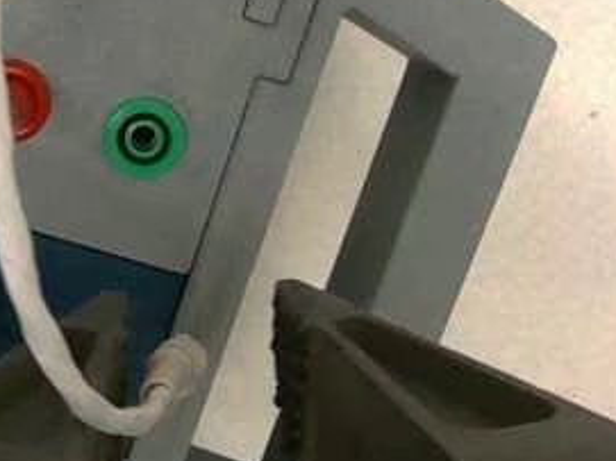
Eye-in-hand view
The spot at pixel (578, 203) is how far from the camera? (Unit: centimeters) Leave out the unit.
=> 27.5
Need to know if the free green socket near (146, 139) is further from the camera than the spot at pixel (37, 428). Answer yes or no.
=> Yes.
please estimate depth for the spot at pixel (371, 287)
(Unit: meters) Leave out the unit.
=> 0.179
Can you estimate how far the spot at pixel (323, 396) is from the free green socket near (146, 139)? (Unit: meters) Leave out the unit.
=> 0.063
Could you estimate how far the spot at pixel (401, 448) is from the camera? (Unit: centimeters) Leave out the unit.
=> 9.4
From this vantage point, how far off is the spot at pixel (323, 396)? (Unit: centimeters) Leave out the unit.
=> 11.7
